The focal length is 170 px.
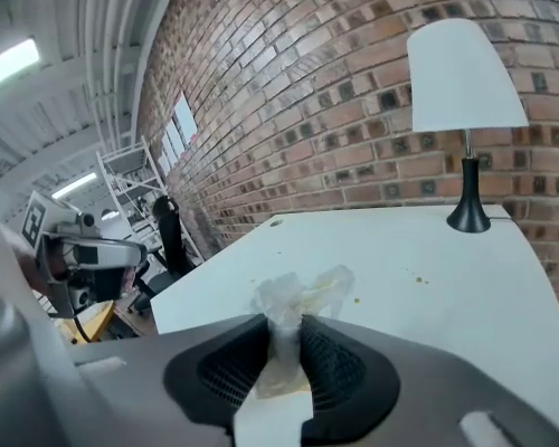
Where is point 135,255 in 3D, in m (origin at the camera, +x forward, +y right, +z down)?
(0.152, -0.158, 0.033)

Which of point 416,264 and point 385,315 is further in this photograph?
point 416,264

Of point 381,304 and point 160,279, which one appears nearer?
point 381,304

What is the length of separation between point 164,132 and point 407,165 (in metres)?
1.762

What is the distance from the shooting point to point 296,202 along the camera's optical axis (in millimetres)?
695

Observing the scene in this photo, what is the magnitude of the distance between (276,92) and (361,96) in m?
0.294

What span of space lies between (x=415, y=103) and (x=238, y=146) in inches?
28.10

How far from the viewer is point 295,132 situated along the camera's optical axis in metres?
0.547

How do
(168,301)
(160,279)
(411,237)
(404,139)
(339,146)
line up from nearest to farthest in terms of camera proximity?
(411,237) → (404,139) → (168,301) → (339,146) → (160,279)

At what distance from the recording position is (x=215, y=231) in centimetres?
146.0

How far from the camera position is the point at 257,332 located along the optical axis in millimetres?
87

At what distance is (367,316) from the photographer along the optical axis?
187 millimetres

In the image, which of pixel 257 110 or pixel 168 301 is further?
pixel 257 110

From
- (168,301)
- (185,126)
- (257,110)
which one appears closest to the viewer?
(168,301)

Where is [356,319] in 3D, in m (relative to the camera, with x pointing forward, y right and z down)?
(0.191, 0.101, 0.126)

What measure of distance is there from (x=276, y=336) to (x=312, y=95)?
59.3 cm

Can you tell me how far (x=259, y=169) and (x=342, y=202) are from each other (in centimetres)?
39.5

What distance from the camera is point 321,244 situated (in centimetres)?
40.3

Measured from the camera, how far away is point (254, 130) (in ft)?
2.148

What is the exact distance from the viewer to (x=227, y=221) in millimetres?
1202

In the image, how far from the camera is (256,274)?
0.382 m

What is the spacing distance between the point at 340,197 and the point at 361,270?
0.340 m

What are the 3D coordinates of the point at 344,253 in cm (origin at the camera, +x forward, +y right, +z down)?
(33.6, 13.7, 6.2)
